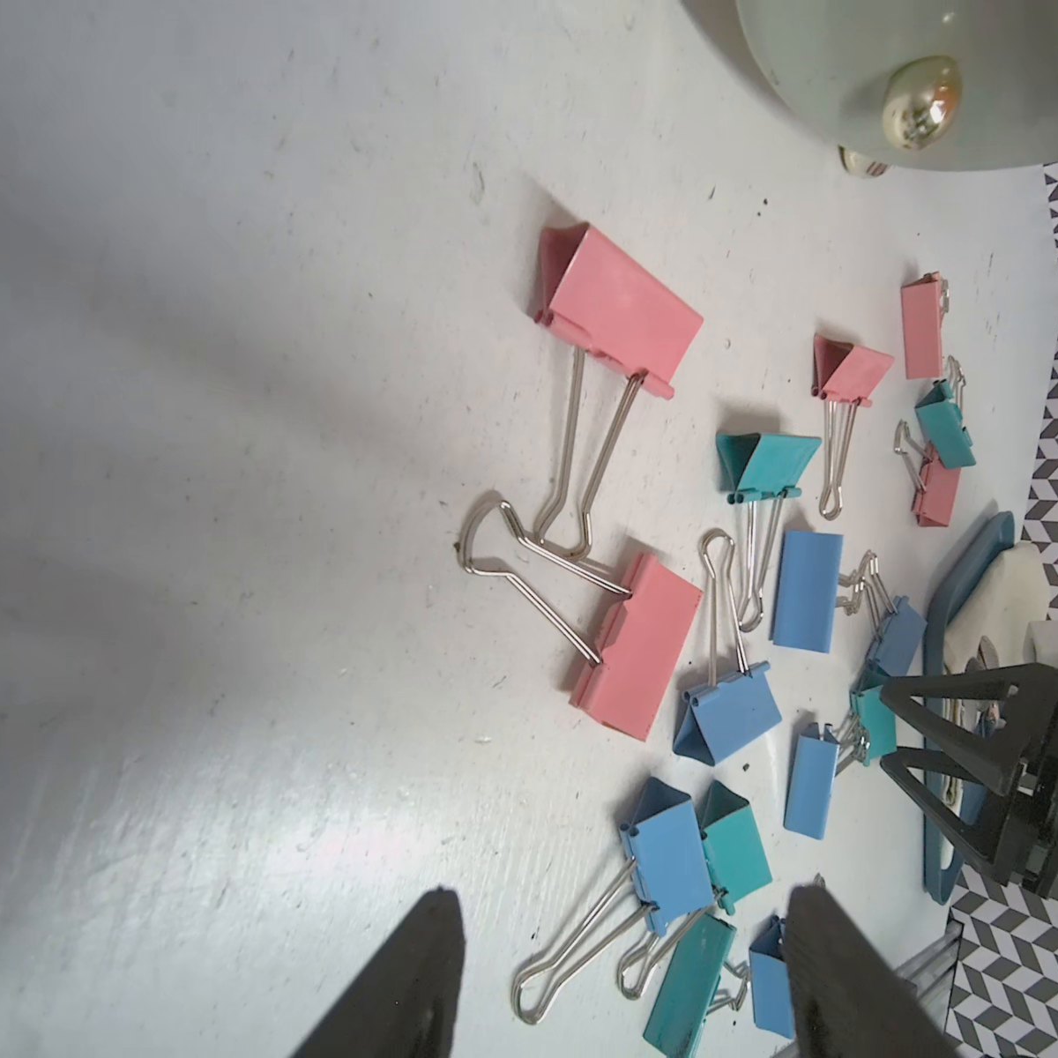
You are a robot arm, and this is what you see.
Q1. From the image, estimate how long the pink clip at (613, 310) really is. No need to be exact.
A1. About 0.05 metres.

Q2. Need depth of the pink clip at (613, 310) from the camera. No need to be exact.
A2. About 0.17 metres.

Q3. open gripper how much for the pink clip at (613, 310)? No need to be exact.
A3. About 0.03 metres.

